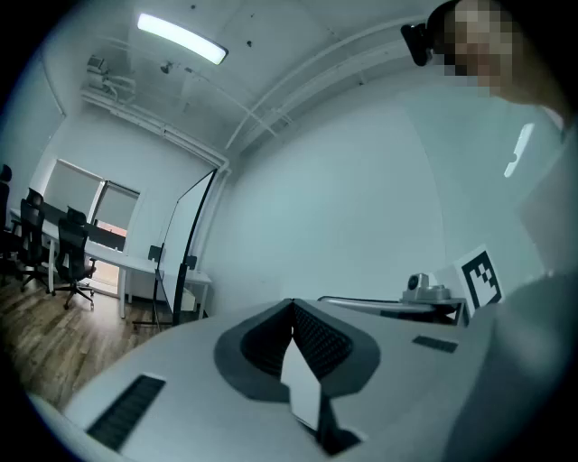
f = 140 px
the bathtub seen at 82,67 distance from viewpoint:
Not in this picture
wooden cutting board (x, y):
Wooden cutting board not visible
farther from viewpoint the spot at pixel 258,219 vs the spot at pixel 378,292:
The spot at pixel 258,219
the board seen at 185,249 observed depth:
62.6 centimeters
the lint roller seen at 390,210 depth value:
Not found
